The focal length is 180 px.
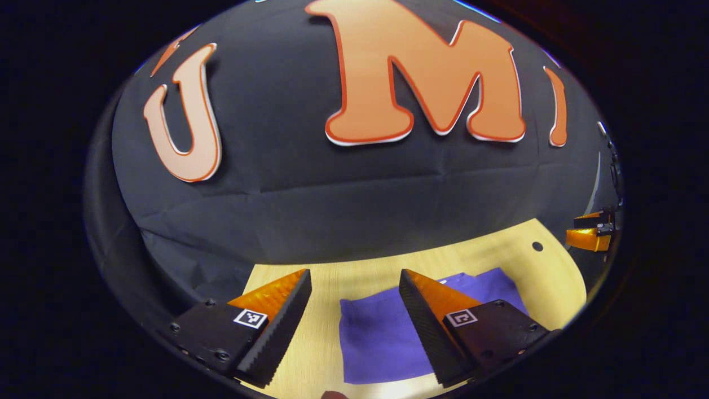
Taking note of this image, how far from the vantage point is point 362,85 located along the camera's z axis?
20.1 centimetres

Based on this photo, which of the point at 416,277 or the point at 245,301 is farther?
the point at 416,277

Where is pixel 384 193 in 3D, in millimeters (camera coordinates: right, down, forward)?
(55, -12, 323)

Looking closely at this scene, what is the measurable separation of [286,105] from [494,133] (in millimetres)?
353

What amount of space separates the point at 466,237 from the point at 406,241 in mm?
207

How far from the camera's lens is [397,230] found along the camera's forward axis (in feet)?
1.310

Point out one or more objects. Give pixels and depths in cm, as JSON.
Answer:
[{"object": "purple garment", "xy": [378, 334], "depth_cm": 29.6}, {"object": "tabletop", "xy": [365, 268], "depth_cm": 48.6}]

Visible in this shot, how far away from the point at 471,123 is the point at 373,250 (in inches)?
15.62

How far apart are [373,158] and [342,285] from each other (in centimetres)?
38.6

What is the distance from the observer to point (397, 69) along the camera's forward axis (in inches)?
7.30

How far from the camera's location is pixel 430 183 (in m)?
0.312

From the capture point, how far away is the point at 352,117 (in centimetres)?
23.1

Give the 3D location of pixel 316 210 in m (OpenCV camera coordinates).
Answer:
(-0.073, 0.023, 0.342)

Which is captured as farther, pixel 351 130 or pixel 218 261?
pixel 218 261

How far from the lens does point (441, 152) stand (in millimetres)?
272

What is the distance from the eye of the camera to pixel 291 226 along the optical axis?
36.7cm

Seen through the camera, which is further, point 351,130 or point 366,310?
point 366,310

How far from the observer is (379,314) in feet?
1.132
